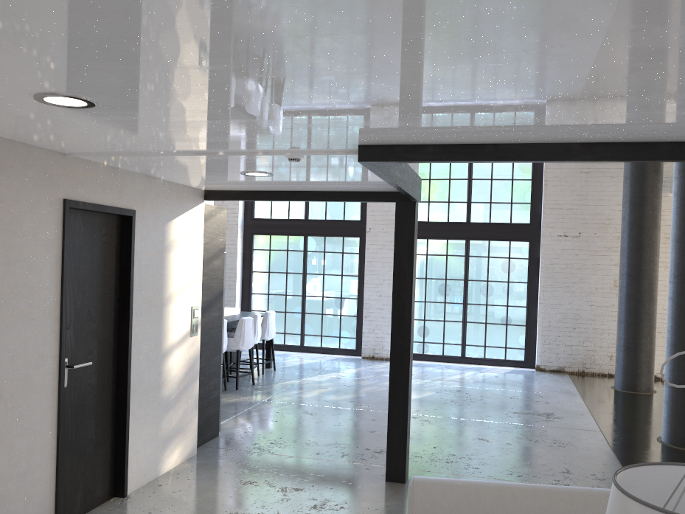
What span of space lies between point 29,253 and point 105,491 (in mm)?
1830

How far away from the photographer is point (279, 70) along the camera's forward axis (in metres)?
2.04

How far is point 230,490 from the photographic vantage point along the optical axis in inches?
187

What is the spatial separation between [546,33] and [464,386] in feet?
26.8

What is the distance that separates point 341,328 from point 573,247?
4346mm

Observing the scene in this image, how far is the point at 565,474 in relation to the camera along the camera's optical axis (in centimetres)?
541

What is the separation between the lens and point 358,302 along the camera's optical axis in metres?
12.1

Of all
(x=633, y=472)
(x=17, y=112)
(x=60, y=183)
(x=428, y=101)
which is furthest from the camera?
(x=60, y=183)

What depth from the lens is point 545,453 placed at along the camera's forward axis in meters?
6.03

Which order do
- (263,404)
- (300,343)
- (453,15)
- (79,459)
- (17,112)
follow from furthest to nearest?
(300,343)
(263,404)
(79,459)
(17,112)
(453,15)

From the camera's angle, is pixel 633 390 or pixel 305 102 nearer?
pixel 305 102

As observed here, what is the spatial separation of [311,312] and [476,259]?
3.21 metres

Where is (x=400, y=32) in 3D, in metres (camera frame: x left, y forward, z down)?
(-0.15, 1.67, -0.57)

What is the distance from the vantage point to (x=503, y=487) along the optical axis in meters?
2.73

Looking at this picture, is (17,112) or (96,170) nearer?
(17,112)

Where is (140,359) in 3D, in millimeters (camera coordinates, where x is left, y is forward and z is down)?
(1464, 4719, 743)

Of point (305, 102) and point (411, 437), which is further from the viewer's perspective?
point (411, 437)

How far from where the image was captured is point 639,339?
9307 mm

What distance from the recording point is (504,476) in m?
5.32

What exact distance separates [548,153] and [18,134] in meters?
2.60

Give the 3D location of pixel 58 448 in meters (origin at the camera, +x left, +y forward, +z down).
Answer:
(1.68, 3.85, 1.14)

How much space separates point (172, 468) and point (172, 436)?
0.26m

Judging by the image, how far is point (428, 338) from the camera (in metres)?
11.8
